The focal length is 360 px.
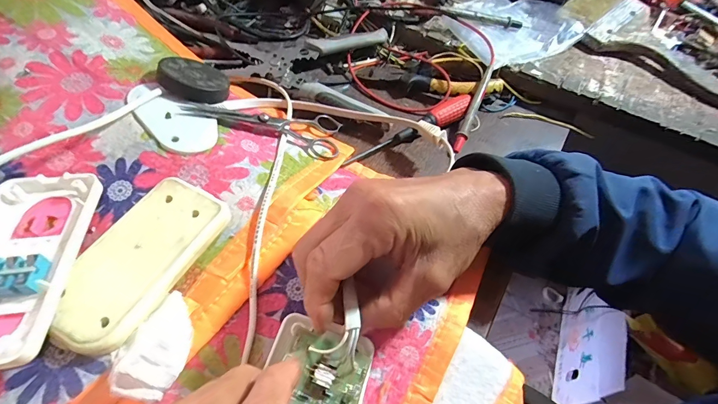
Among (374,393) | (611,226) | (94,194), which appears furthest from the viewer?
(611,226)

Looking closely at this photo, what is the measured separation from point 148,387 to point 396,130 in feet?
0.960

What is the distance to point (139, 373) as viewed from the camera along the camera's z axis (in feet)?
0.597

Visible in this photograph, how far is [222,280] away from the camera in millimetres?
238

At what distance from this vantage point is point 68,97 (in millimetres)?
280

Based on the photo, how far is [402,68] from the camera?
0.411 metres

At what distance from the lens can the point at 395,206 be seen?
0.187 metres

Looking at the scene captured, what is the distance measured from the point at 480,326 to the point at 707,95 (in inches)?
15.58

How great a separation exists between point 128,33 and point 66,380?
308 millimetres

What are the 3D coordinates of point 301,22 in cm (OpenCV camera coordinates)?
(-7.3, -22.9, 45.6)

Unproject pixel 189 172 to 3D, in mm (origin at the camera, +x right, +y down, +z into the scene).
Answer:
(-129, -22, 272)

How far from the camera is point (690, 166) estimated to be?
0.381m

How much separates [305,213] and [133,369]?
14.1 cm

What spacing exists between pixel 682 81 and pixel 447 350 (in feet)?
1.440

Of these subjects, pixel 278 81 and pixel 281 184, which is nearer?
pixel 281 184

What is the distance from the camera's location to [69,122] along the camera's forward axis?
270 mm

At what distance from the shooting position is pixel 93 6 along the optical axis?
0.342m

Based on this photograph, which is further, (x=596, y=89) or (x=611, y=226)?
(x=596, y=89)

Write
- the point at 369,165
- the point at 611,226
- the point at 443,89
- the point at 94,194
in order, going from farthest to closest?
the point at 443,89 → the point at 369,165 → the point at 611,226 → the point at 94,194

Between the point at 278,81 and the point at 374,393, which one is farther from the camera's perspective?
the point at 278,81

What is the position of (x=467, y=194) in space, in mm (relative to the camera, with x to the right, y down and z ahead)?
(67, -5, 223)

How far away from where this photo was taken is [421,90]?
401 mm

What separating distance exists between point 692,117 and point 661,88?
50 mm
